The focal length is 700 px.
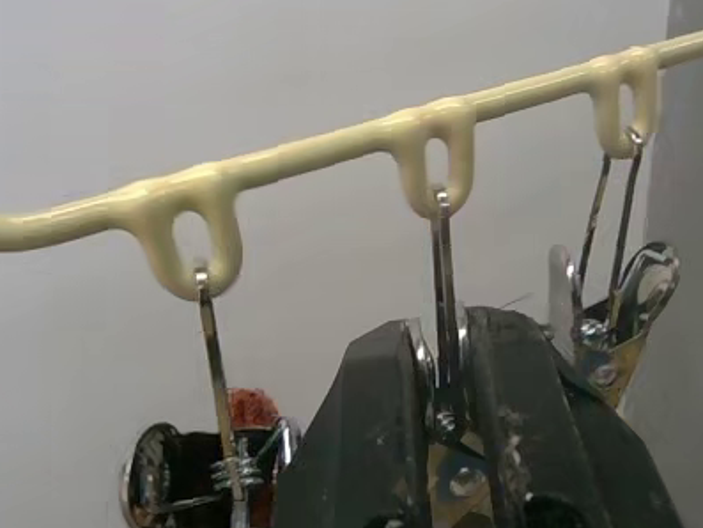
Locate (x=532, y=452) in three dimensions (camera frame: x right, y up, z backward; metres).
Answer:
(0.018, -0.019, -0.068)

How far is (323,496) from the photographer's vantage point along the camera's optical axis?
2.70 inches

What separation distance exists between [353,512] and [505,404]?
0.02 m

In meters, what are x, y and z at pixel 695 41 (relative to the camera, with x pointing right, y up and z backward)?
(0.070, 0.045, -0.139)

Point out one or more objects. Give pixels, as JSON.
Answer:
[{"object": "metal clip", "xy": [441, 279]}]

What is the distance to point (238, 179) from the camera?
9.1 cm

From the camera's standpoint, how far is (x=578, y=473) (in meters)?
0.07

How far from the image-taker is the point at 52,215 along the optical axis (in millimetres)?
87

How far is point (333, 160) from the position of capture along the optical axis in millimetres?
89

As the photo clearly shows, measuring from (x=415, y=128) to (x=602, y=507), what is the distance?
52mm

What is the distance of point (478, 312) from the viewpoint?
0.10 metres

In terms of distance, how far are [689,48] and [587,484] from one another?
10.9 centimetres

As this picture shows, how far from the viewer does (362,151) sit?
8.9 centimetres

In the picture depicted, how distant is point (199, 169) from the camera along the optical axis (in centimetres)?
9.2
